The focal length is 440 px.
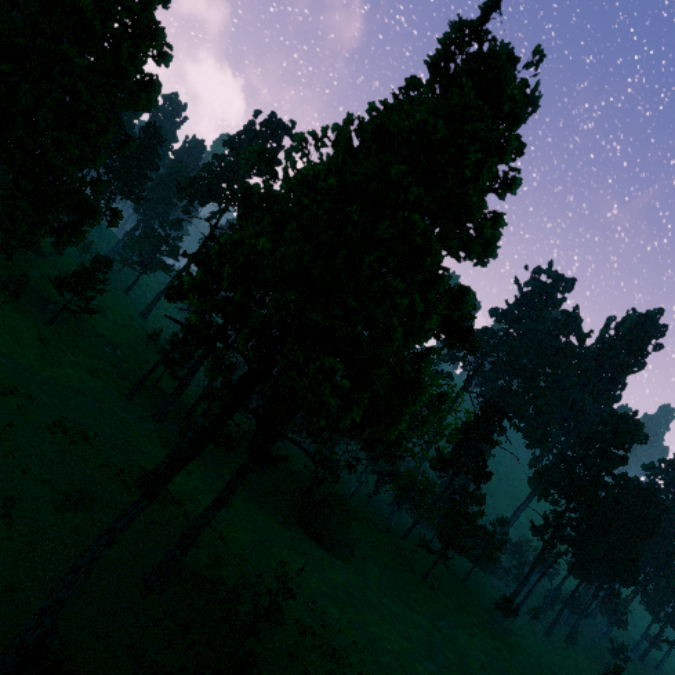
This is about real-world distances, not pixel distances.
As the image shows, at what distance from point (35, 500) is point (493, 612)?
61966 mm

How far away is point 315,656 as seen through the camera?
91.5 ft

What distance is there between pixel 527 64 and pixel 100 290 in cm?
4299

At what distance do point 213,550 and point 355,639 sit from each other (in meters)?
13.4

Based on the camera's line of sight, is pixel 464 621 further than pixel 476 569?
No

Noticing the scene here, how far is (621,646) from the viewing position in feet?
223

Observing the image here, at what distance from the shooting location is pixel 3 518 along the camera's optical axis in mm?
22099

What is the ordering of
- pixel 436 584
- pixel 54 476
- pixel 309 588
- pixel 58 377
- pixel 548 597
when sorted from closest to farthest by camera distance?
pixel 54 476 < pixel 309 588 < pixel 58 377 < pixel 436 584 < pixel 548 597

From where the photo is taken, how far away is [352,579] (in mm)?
44241

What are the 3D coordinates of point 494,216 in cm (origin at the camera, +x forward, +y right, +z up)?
(1700, 608, 456)

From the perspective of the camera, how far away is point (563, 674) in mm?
57688

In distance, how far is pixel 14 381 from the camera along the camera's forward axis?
3327 cm

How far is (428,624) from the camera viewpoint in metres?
46.2

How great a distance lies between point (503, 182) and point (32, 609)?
2641cm

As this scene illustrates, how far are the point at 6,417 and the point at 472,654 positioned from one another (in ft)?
163

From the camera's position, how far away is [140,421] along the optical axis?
143ft

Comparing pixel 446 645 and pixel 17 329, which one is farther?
pixel 446 645

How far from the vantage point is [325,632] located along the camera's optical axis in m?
31.3

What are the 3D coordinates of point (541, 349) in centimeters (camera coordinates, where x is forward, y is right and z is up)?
(7551, 3613, -245)

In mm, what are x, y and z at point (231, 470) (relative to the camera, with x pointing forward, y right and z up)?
(50705, -12091, -15519)

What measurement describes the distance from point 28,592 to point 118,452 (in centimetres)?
1570

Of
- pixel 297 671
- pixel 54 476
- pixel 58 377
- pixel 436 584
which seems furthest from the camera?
pixel 436 584

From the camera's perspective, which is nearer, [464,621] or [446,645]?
[446,645]
